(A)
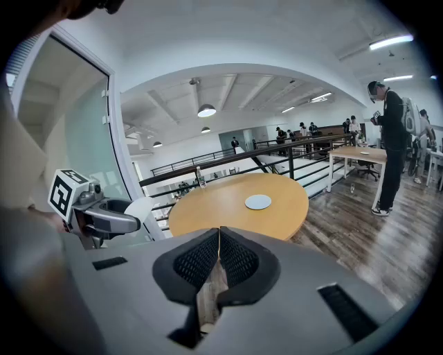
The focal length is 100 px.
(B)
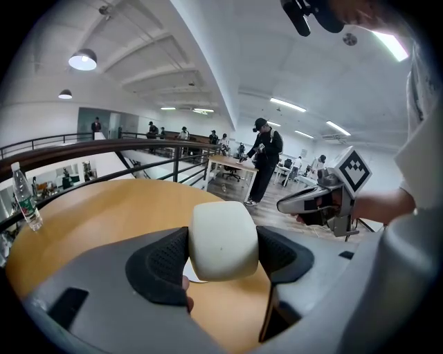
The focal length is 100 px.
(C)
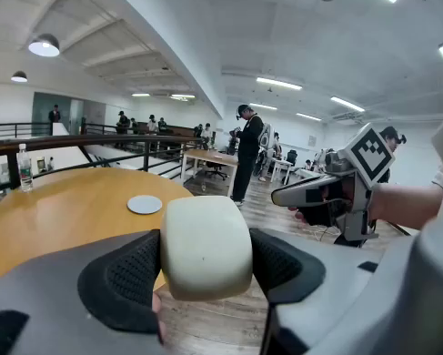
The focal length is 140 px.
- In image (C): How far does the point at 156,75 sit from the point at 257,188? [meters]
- 6.15 meters
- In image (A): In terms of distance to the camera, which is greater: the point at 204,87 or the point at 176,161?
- the point at 176,161
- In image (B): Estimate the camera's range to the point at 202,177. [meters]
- 2.55 meters
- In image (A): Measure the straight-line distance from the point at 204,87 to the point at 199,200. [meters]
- 4.91 meters
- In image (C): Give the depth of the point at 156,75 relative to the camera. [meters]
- 4.60 meters
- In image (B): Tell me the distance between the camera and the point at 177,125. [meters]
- 6.63 meters
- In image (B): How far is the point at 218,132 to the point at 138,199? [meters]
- 6.52 meters
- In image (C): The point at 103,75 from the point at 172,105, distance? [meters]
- 4.03 meters
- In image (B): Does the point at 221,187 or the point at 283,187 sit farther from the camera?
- the point at 283,187
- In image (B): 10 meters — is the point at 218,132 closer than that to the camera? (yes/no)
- yes
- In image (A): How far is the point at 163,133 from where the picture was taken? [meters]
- 6.12 meters
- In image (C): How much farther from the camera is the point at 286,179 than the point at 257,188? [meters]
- 0.95 meters
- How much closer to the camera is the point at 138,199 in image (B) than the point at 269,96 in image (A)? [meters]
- 4.52 meters
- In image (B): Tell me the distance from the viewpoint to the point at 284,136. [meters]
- 6.01 meters
